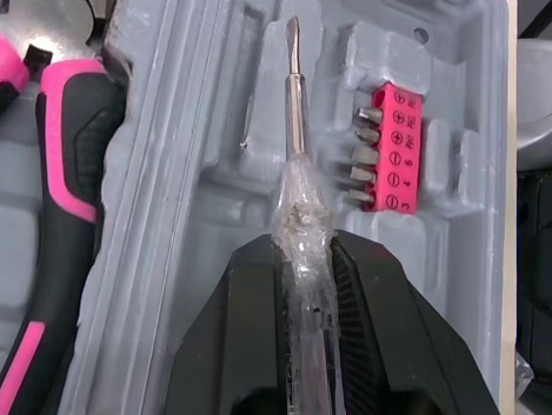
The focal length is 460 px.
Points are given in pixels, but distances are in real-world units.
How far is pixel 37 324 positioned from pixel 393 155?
0.376 feet

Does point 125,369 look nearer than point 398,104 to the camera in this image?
Yes

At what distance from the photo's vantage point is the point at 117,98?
12.4cm

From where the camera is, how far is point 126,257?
0.118 metres

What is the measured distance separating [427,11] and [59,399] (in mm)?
175

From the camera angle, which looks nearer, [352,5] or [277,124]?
[277,124]

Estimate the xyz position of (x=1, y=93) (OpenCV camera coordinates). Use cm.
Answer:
(-6.9, -2.9, 11.5)

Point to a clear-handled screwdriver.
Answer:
(292, 126)

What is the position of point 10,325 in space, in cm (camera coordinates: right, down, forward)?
(-6.6, 2.9, 11.3)

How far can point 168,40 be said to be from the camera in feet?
0.433

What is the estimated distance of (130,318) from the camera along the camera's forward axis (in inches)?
4.55

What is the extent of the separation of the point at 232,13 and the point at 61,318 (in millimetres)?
99

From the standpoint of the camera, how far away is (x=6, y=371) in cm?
10.6

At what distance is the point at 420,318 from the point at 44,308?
8.8 centimetres

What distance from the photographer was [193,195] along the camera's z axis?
12.5 centimetres

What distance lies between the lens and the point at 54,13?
12.4 centimetres

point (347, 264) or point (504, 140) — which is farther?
point (504, 140)

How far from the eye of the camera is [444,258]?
16.5cm
